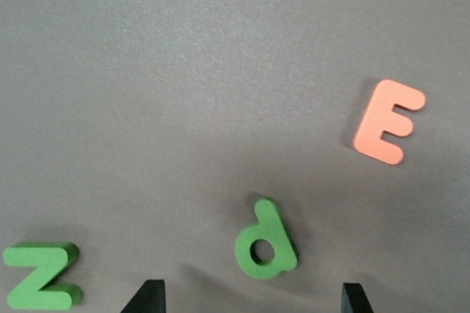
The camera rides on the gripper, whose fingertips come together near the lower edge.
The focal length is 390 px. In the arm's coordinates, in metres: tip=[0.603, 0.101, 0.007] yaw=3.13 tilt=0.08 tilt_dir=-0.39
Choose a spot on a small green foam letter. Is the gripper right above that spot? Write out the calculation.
Small green foam letter: at (268, 229)
Going straight down, the gripper lands at: (257, 296)
Gap right in the image ≈ 0.007 m
Gap up in the image ≈ 0.033 m
Image right, in the arm's axes = (cos(yaw), sin(yaw)) = (cos(3.13), sin(3.13)) = (-1.000, 0.012)
Image up, in the arm's axes = (-sin(yaw), cos(yaw)) = (-0.012, -1.000)
Move = gap right × image right + gap up × image up = 0.007 × (-1.000, 0.012) + 0.033 × (-0.012, -1.000) = (-0.007, -0.033) m
Target = tip + move = (0.603, 0.101) + (-0.007, -0.033) = (0.596, 0.068) m
Distance to move = √((-0.007)² + (-0.033)²) = 0.034 m
Lined up (within 0.02 m)? 0.034 ≥ 0.02, so no
